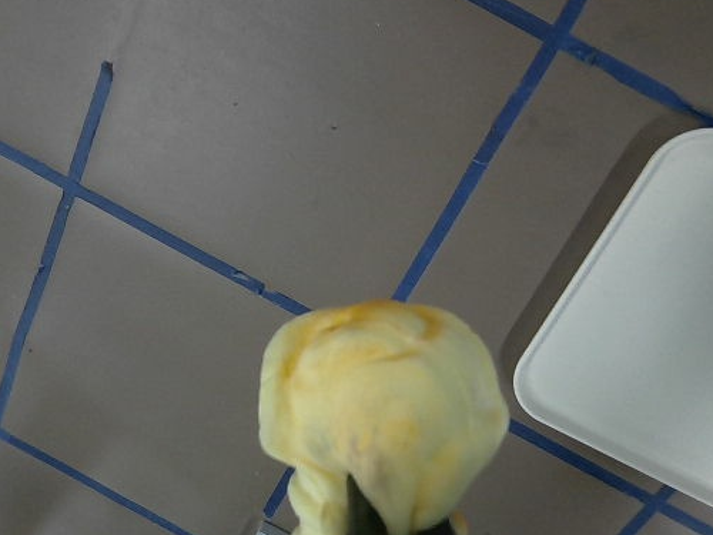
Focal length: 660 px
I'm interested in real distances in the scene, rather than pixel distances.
The point at (502, 324) lies at a distance from the point at (511, 373) of about 1.5 inches.
The point at (705, 420) lies at a distance from the point at (608, 340) of about 3.5 inches.
The point at (555, 296) lies at a distance from the point at (710, 140) of about 5.2 inches.
